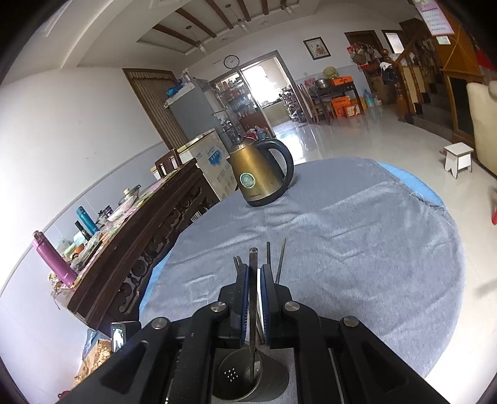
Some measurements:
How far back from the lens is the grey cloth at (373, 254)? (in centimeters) It's roughly 29 cm from the lens.
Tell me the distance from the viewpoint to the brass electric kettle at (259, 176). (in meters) The brass electric kettle at (259, 176) sits about 0.58 m away.
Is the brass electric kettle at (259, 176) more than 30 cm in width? No.
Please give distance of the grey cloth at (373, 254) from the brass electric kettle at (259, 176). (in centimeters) Roughly 40 cm.
